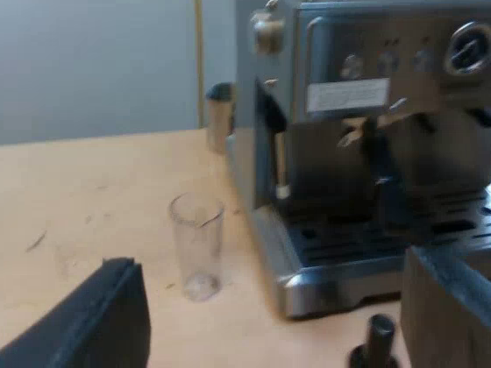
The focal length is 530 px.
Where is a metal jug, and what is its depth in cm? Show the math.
Pixel: (219, 116)
Opposite edges: (220, 83), (221, 153)
Apparent size = sqrt((221 - 220)^2 + (153 - 83)^2) = 70 px
Real size: about 10.5 cm
Depth = focal length * real size / apparent size = 530 * 10.5 / 70 = 79.5 cm
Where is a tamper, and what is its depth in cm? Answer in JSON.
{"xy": [377, 342], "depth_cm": 46.0}
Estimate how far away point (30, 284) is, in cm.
57.7
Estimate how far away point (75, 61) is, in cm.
114.4
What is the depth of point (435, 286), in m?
0.100
